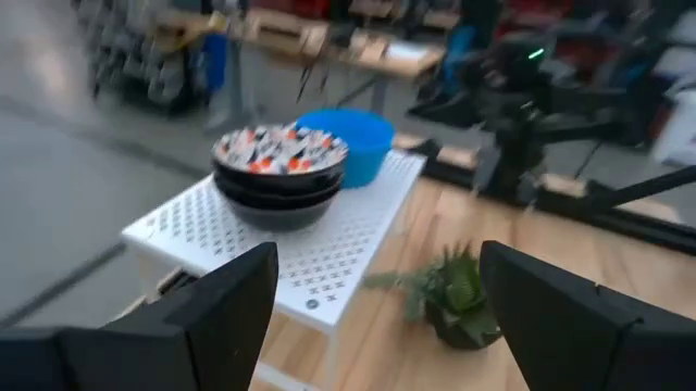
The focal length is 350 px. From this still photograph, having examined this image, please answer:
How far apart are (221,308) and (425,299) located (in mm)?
374

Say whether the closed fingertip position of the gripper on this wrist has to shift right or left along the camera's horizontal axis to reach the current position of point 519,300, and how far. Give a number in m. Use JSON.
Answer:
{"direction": "right", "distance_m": 0.031}

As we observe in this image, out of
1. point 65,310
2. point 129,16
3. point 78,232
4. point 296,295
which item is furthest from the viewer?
point 129,16

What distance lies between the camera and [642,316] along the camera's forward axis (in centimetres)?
6.1

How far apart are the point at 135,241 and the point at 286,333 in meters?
0.195

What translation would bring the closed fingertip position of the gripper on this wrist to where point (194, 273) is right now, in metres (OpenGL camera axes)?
(-0.149, -0.046, -0.200)

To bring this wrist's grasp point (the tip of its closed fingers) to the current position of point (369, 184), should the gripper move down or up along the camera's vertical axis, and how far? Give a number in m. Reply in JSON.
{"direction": "up", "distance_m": 0.038}

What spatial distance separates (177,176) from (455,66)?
7.194 feet

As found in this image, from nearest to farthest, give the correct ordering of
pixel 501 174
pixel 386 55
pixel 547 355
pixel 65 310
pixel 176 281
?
pixel 547 355, pixel 176 281, pixel 501 174, pixel 65 310, pixel 386 55

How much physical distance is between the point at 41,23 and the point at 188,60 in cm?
232.5

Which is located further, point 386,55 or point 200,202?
point 386,55

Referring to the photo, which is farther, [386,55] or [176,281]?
[386,55]

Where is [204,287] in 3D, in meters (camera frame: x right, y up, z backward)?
(-0.030, -0.018, -0.073)

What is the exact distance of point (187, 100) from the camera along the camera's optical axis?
120.41 inches

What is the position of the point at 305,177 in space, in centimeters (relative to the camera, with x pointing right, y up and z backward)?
(-3.6, 1.7, -27.6)

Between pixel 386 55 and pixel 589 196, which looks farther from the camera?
pixel 386 55

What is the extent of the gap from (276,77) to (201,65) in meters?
0.747

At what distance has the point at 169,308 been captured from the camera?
0.064 metres

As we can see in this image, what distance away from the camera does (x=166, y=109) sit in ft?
9.834

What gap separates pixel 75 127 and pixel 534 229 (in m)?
3.235

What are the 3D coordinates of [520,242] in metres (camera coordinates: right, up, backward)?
(0.299, -0.077, -0.617)

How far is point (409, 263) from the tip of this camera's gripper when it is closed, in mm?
446

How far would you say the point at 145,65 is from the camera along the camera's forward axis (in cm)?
278.9

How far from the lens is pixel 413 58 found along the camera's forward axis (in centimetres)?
220.5

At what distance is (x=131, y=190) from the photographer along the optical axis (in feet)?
7.001

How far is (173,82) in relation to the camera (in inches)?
112.85

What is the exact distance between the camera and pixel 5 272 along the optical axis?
1529 millimetres
